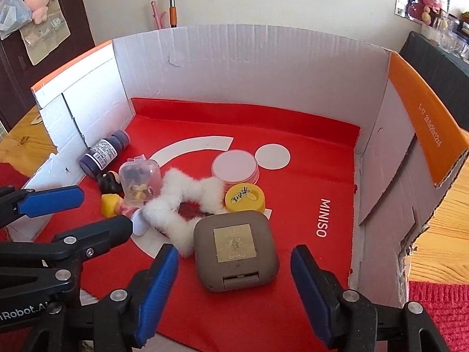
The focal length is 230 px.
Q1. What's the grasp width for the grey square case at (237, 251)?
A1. I'd estimate 4.8 centimetres.

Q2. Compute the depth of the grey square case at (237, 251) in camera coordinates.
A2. It's roughly 13.3 centimetres from the lens.

